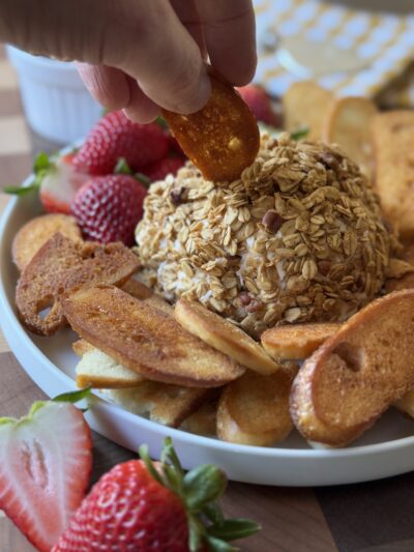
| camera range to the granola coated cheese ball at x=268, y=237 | 41.4 cm |
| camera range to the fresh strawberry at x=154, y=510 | 32.4 cm |
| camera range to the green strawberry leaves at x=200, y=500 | 32.5 cm |
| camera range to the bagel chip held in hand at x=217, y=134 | 40.4 cm |
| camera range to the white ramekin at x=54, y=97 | 59.5 cm |
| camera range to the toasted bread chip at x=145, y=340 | 38.7 cm |
